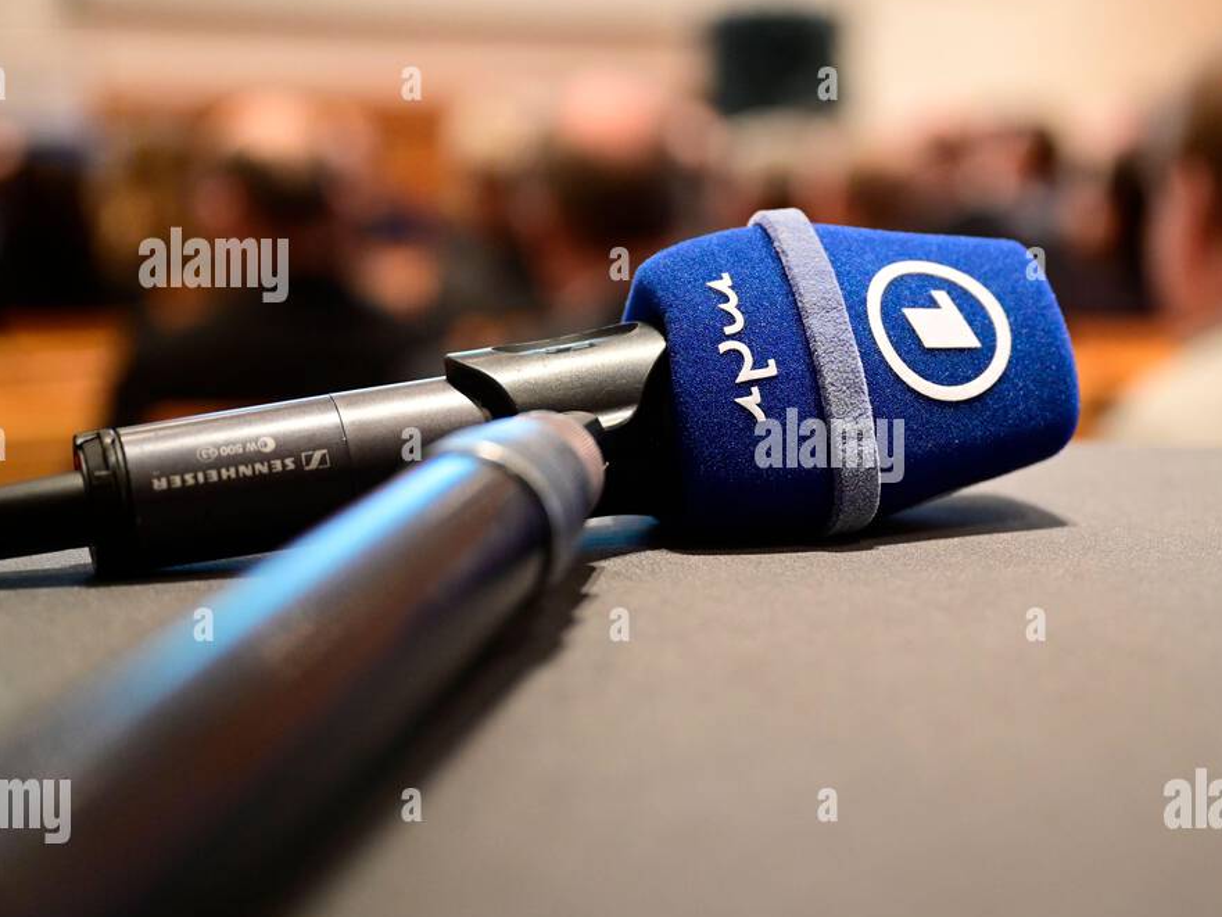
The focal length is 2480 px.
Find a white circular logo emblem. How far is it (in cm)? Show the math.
Pixel: (939, 329)
Endpoints: (877, 271), (997, 379)
Size in the image = sqrt((997 - 877)**2 + (379 - 271)**2) = 161 px
Real size ~ 4.4 cm
Depth = focal length * real size / size in the image = 2480 * 4.4 / 161 = 67.8 cm
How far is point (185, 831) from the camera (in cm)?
44.3
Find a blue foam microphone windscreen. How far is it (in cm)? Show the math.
Pixel: (852, 371)
Endpoints: (672, 378), (1071, 360)
Size in the image = sqrt((1071 - 672)**2 + (378 - 360)**2) = 399 px
Real size ~ 10.6 cm
Depth = focal length * real size / size in the image = 2480 * 10.6 / 399 = 65.9 cm
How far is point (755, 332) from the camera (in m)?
0.649
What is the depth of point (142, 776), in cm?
44.3
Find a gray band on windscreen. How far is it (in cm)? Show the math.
Pixel: (831, 366)
Endpoints: (792, 208), (871, 522)
Size in the image = sqrt((871 - 792)**2 + (522 - 208)**2) = 324 px
Real size ~ 8.4 cm
Depth = focal length * real size / size in the image = 2480 * 8.4 / 324 = 64.3 cm
